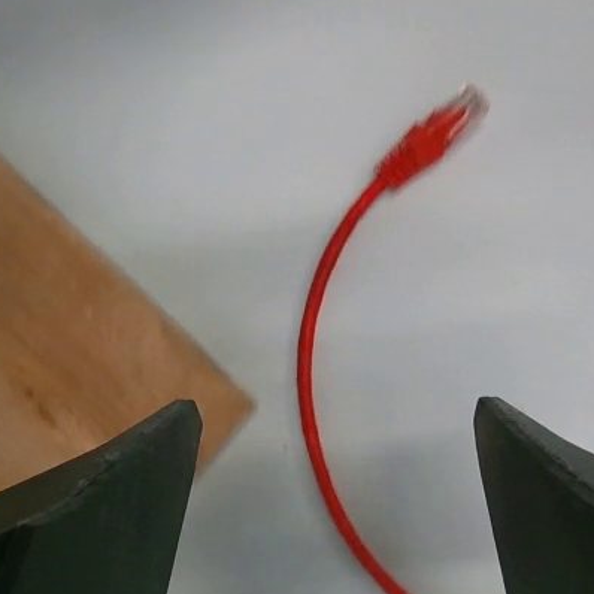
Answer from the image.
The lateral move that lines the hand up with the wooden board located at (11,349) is 12.5 centimetres to the left.
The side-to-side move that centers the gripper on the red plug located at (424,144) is 3.1 centimetres to the right.
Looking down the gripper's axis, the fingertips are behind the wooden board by 6.0 centimetres.
